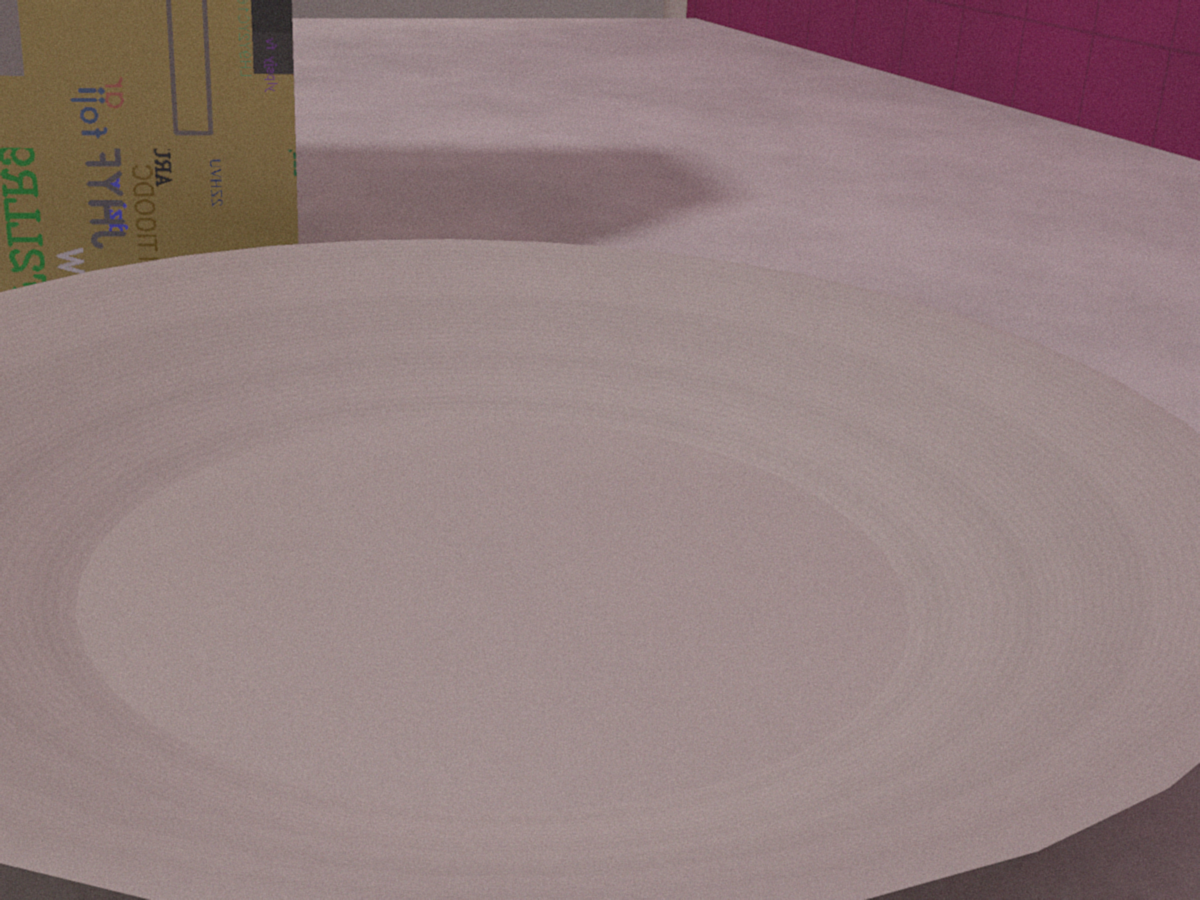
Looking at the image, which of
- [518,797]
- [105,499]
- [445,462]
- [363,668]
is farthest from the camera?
[445,462]

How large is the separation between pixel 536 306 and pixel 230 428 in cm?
6.2

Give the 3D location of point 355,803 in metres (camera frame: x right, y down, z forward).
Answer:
(-0.024, 0.035, 0.150)

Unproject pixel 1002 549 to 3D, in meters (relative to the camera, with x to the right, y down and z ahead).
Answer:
(0.054, 0.013, 0.201)

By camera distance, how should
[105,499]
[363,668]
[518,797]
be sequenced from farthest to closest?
[105,499] → [363,668] → [518,797]

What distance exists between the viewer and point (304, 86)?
56.3 centimetres

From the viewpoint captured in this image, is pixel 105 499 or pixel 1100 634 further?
pixel 105 499

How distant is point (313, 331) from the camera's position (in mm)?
256

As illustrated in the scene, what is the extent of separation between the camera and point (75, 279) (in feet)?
0.800

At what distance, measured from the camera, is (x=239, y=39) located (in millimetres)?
271

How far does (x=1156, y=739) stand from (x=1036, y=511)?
0.237 feet

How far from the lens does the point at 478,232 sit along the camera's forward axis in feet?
1.239

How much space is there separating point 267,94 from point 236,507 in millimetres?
97

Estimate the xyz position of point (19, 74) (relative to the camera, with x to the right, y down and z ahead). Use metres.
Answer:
(-0.103, -0.066, 0.266)

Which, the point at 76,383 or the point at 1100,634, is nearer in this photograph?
the point at 1100,634

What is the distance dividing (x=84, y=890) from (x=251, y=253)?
14.3 cm

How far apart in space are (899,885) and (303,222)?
296mm

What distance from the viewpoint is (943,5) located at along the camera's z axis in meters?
0.633

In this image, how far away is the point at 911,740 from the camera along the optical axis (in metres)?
0.159

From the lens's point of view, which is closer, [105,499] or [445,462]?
[105,499]

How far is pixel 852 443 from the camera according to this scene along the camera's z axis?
0.235m

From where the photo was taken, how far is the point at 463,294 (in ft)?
0.882

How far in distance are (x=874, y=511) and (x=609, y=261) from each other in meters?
0.080
